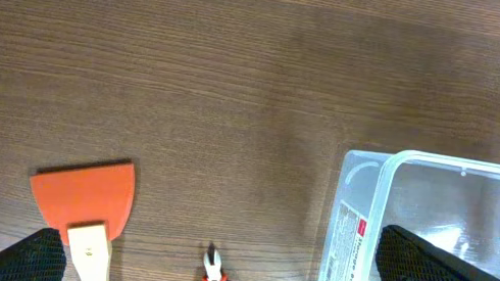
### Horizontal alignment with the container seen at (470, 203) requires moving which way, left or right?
Right.

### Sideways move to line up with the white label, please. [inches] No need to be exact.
Right: 4 inches.

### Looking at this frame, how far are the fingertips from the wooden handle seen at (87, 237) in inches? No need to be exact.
Approximately 10 inches.

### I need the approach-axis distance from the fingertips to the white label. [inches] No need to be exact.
Approximately 6 inches.

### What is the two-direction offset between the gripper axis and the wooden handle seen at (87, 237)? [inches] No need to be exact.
Left: 5 inches, down: 6 inches.

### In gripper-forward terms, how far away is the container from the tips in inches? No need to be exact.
Approximately 8 inches.

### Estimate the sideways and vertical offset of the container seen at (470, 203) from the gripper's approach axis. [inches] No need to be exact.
Right: 10 inches, down: 6 inches.

